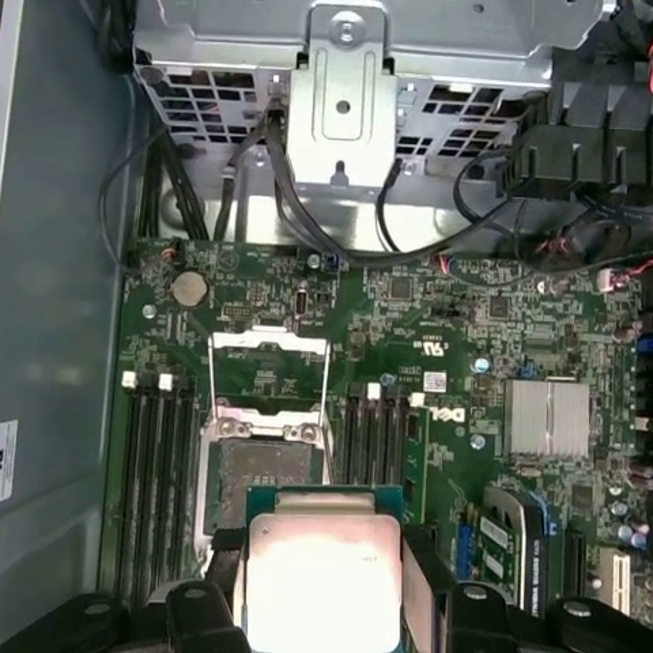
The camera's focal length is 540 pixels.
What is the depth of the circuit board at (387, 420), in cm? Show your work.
Real span ≈ 30.0 cm
Edge pixels: (112, 415), (633, 425)
Span in the image = √((633 - 112)² + (425 - 415)²) = 521 px
Depth = focal length × real span / span in the image = 540 × 30.0 / 521 = 31.1 cm
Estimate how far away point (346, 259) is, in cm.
29.5
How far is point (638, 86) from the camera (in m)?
0.241
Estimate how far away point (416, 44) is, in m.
0.244
